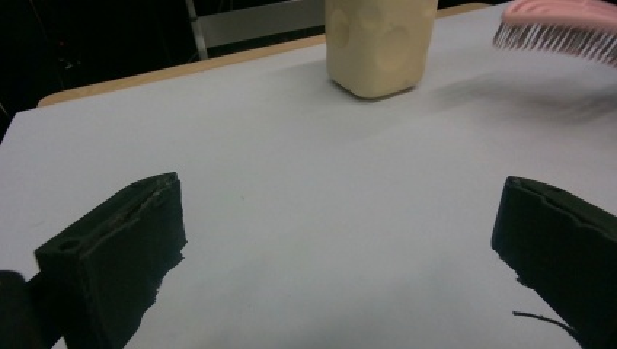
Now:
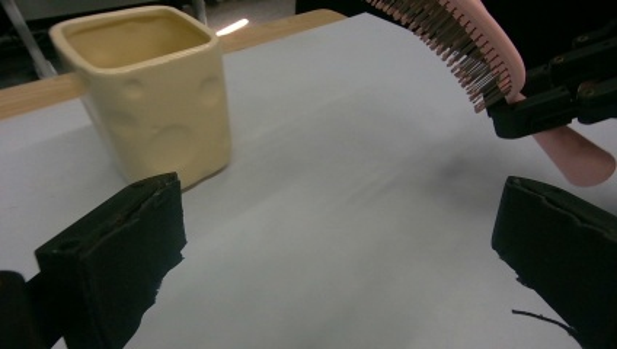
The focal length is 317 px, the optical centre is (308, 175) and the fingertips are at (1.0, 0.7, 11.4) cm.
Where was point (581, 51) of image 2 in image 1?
out of view
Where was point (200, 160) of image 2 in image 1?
[405, 69]
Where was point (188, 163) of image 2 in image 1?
[398, 69]
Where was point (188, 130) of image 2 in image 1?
[407, 34]
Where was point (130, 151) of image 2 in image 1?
[366, 46]
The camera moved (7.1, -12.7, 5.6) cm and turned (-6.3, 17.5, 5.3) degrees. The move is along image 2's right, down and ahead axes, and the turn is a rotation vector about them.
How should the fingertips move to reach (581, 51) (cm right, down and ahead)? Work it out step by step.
Same point in image 1: out of view, so can't triangulate
Depth ≈ 20.0 cm
Right of the camera ≈ 17.4 cm
Down from the camera ≈ -7.9 cm
Offset = (right, down, depth) - fingertips = (17.4, -7.9, 20.0) - (1.0, 0.7, 11.4) = (16.4, -8.6, 8.6) cm
Between the fingers? no
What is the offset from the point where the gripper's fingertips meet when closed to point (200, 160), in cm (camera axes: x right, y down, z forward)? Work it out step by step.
Same point in image 1: (405, 69)
Lens distortion: small
Without the rotation = (405, 69) rotated by (6.3, -17.5, -5.3) degrees = (296, 29)
Disparity in y = 29 - 160 = -131 px
Pixels from centre = 29 - 175 = -146 px
Depth = (focal length * move down - pixels from centre * move ahead) / disparity = (317 * (-12.7) - (-146) * 5.6) / (-131) = (-4025.9 - (-817.6)) / (-131) = -3208.3 / (-131) = 24.5 cm
Right of the camera = (x - centre x) * depth / focal length = (200 - 308) * 24.5 / 317 = -8.3 cm
Down from the camera = (y - centre y) * depth / focal length = (160 - 175) * 24.5 / 317 = -1.2 cm
Offset = (right, down, depth) - fingertips = (-8.3, -1.2, 24.5) - (1.0, 0.7, 11.4) = (-9.3, -1.9, 13.1) cm
Between the fingers? no
